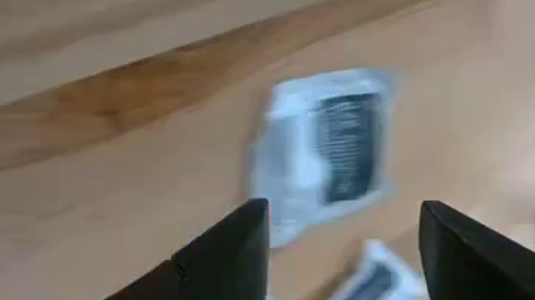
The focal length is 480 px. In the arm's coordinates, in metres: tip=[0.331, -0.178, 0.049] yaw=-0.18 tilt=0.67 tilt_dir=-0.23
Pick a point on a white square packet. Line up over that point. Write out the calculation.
White square packet: at (326, 150)
Where the gripper would land: (250, 167)
Gap right in the image ≈ 0.025 m
Gap up in the image ≈ -0.001 m
Image right, in the arm's axes = (cos(yaw), sin(yaw)) = (cos(-0.18), sin(-0.18)) = (0.984, -0.179)
Image up, in the arm's axes = (-sin(yaw), cos(yaw)) = (0.179, 0.984)
Move = gap right · image right + gap up · image up = 0.025 · (0.984, -0.179) + (-0.001) · (0.179, 0.984) = (0.024, -0.005) m
New position = tip + move = (0.331, -0.178) + (0.024, -0.005) = (0.355, -0.183) m
Distance to move = √(0.024² + (-0.005)²) = 0.025 m
Lined up before moving (within 0.02 m)? 0.025 ≥ 0.02, so no
